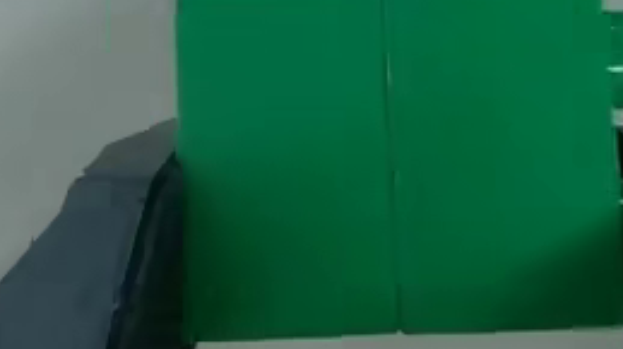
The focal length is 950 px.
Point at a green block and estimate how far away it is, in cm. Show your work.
Location: (280, 61)
Endpoints: (180, 165), (387, 154)
Apparent span = sqrt((387 - 180)**2 + (165 - 154)**2) = 207 px
True span ~ 1.9 cm
Distance from the camera = focal length * true span / apparent span = 950 * 1.9 / 207 = 8.7 cm
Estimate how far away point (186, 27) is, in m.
0.088
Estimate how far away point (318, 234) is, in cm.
8.4
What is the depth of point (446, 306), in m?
0.083
